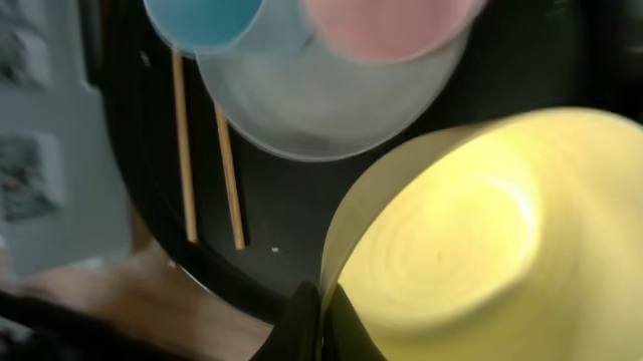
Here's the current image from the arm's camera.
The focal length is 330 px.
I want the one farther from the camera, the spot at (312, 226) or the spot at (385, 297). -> The spot at (312, 226)
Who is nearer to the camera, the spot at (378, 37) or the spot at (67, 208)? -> The spot at (378, 37)
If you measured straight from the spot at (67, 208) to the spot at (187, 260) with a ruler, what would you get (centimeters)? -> 10.5 centimetres
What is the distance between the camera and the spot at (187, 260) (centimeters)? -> 29.1 centimetres
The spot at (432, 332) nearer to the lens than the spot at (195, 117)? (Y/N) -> Y
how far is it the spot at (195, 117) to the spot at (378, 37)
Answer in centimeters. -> 19.0 centimetres
